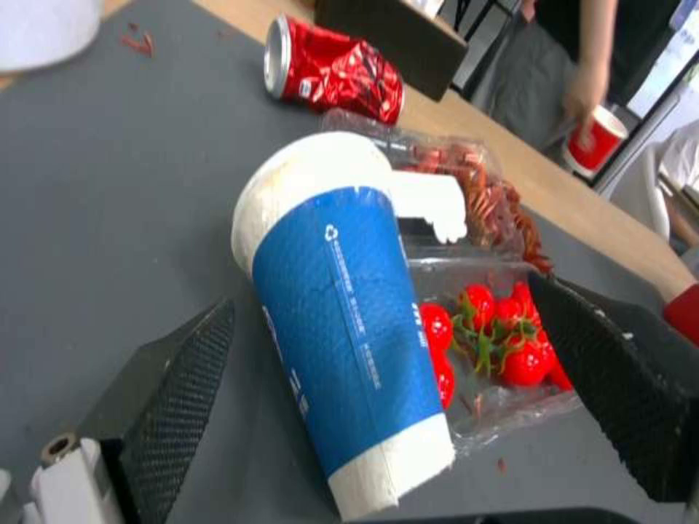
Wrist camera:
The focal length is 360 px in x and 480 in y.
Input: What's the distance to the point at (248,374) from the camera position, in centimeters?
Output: Approx. 18.0 centimeters.
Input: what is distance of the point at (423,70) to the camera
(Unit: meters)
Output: Approx. 0.555 meters.
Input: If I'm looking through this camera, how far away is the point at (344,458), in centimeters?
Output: Approx. 13.2 centimeters.
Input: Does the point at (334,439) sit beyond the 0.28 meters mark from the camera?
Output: No.
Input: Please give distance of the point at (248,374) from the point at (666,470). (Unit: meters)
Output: Approx. 0.159 meters.
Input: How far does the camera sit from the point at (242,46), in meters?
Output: Approx. 0.374 meters.
